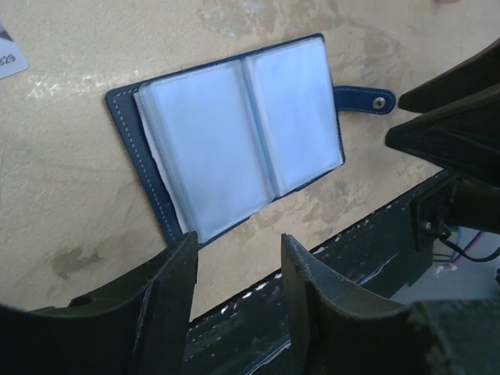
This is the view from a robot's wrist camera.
Nudging the blue strap at (351, 98) sideways with fingers on its right side in the camera's view: away from the gripper or toward the gripper? Toward the gripper.
Using a depth slice that isolates whichever of the blue strap at (351, 98) and the silvery credit card at (12, 60) is nearer, would the slice contain the silvery credit card at (12, 60)? Yes.
If you set aside whichever of the blue strap at (351, 98) and the silvery credit card at (12, 60) is farther from the camera, is the silvery credit card at (12, 60) what remains? Yes.
If you stood beside the camera facing the same way as the lens, which side is the silvery credit card at (12, 60) on, left or right? Left.
To separate the blue strap at (351, 98) from the gripper, is it good advice to move the blue strap at (351, 98) toward the camera image's right? Yes.
